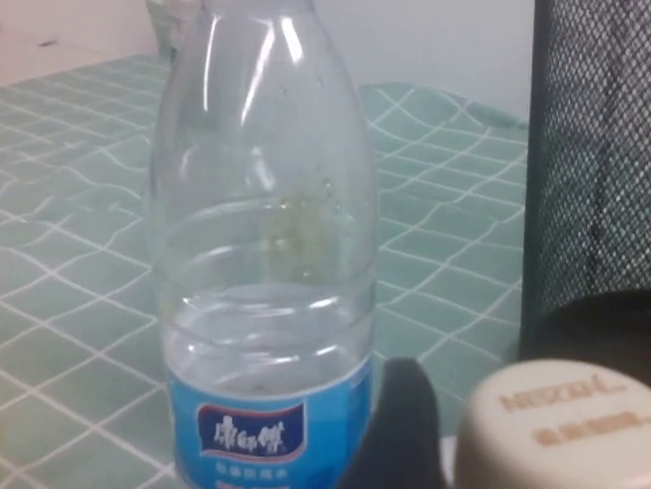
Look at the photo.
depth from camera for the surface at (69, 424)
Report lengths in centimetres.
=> 37.3
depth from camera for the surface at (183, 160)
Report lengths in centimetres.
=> 20.5
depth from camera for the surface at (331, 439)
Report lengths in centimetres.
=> 23.4
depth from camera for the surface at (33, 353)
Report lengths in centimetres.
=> 42.7
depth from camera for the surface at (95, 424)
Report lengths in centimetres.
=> 37.3
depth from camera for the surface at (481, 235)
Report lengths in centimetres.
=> 60.2
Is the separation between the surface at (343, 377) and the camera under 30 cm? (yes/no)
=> Yes.
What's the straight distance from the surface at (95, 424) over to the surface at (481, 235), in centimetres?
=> 32.9
